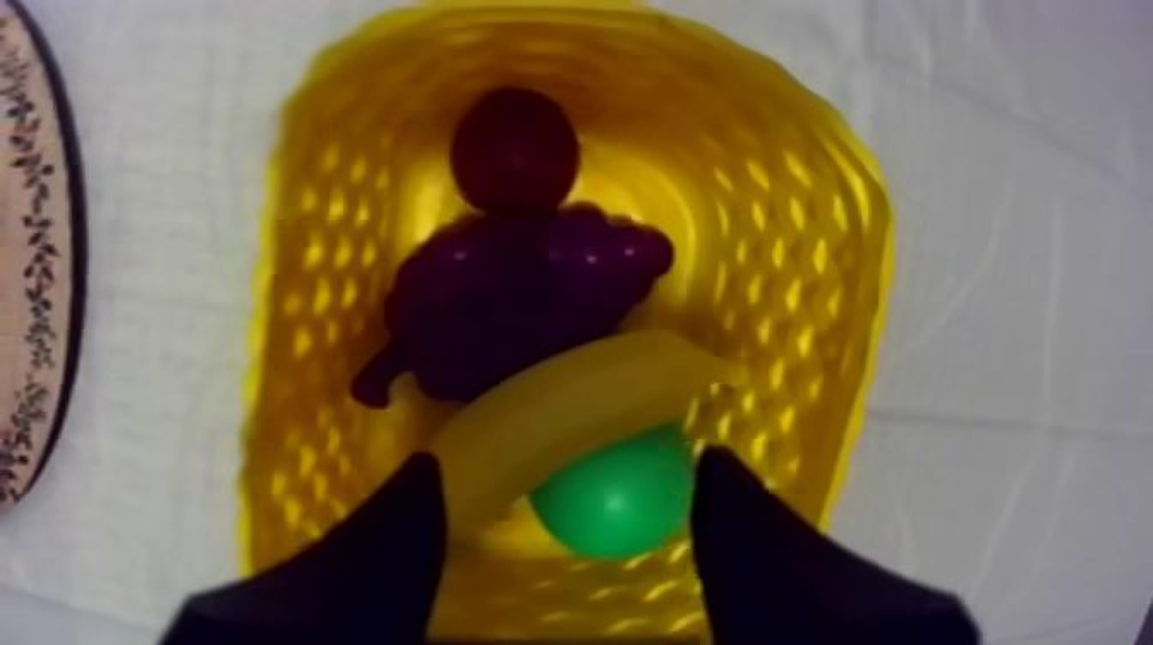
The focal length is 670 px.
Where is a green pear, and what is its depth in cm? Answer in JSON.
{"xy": [618, 500], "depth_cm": 23.4}
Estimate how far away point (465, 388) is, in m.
0.23
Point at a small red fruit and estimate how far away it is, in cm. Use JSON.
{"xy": [513, 151], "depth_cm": 21.6}
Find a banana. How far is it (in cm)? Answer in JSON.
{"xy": [584, 403], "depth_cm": 20.8}
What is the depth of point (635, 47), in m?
0.17
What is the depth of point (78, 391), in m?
0.23
